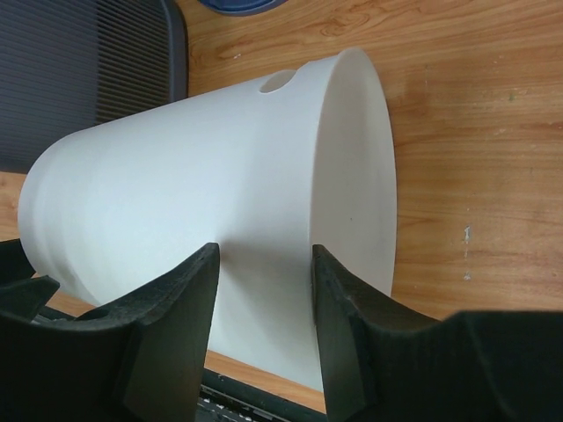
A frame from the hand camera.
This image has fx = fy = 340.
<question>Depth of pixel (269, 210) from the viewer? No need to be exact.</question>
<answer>I'd say 13 centimeters.</answer>
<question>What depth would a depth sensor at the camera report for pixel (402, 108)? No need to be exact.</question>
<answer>Its depth is about 28 centimeters.</answer>
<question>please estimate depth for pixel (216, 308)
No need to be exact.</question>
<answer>Maybe 15 centimeters.</answer>
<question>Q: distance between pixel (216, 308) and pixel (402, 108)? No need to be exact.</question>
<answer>The distance is about 22 centimeters.</answer>
